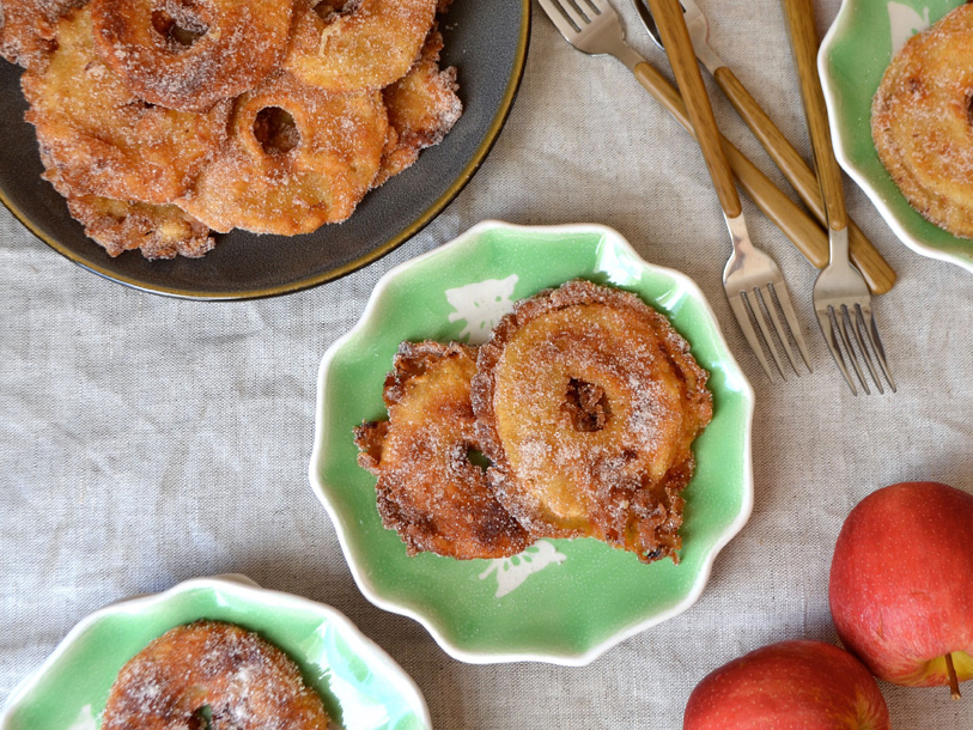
[request] the apple ring fritter at 590,418, width
(A) 7.0 inches (B) 15.3 inches (C) 1.5 inches (D) 3.2 inches
[reply] D
[request] the green scalloped plate at 547,570, width
(A) 6.3 inches (B) 3.3 inches
[reply] A
[request] Depth reading at the green scalloped plate at 547,570?
(A) 34.6 inches (B) 16.8 inches
[reply] B
